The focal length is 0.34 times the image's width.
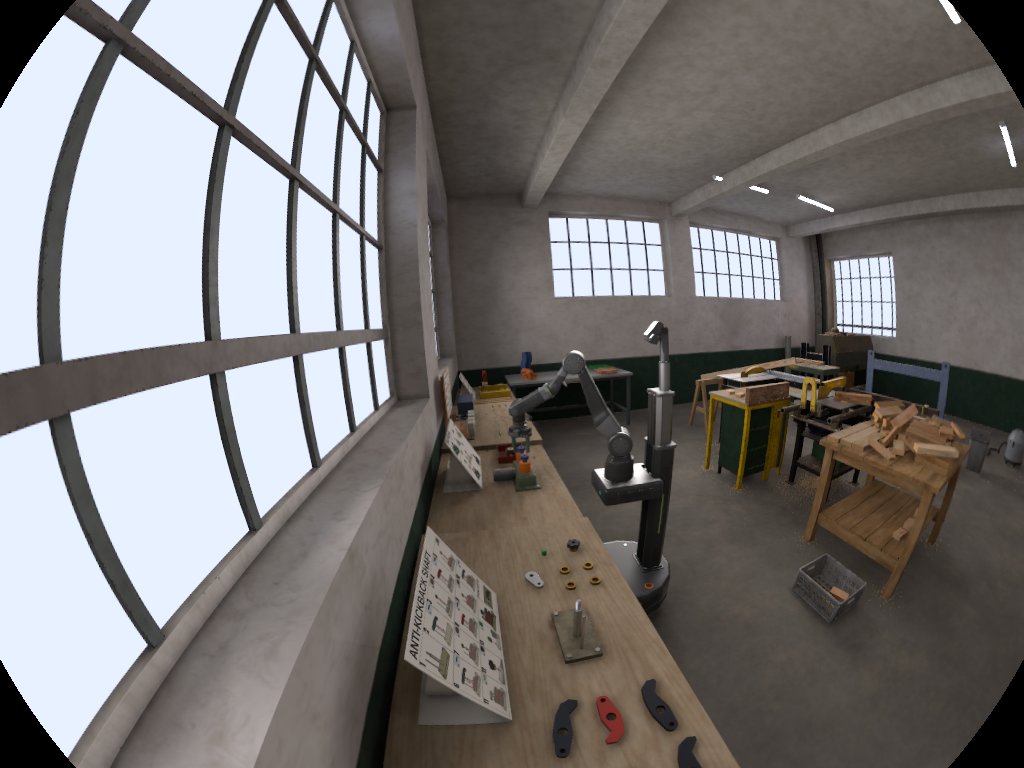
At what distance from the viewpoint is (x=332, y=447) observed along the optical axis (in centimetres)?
107.3

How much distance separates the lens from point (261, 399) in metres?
0.68

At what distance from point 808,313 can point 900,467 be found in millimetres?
7210

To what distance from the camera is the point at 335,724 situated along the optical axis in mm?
309

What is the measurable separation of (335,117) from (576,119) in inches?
91.73

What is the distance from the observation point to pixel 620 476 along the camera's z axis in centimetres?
153.8

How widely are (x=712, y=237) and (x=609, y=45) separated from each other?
545.9 centimetres

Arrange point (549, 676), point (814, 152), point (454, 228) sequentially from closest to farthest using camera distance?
point (549, 676), point (814, 152), point (454, 228)

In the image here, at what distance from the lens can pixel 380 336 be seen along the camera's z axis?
1.71m

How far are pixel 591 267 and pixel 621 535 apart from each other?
446.8 centimetres

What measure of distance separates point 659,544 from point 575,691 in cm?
127.3

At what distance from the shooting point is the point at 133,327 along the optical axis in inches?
11.58

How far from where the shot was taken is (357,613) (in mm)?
542

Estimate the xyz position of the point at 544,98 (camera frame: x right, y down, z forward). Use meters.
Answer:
(0.294, -2.585, 2.427)

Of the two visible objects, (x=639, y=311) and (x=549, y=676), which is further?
(x=639, y=311)

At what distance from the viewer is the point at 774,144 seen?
259.3 centimetres

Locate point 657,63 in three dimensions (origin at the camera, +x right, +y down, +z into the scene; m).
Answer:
(1.148, -2.529, 1.766)

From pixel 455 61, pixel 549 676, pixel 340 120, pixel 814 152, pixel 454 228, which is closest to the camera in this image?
pixel 549 676

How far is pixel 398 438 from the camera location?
1.28 meters

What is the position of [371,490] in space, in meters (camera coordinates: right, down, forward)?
(-0.371, 0.281, 0.845)

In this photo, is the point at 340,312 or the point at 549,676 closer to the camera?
the point at 549,676

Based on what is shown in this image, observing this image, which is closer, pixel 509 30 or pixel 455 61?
pixel 509 30

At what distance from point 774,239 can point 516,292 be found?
6.14 m
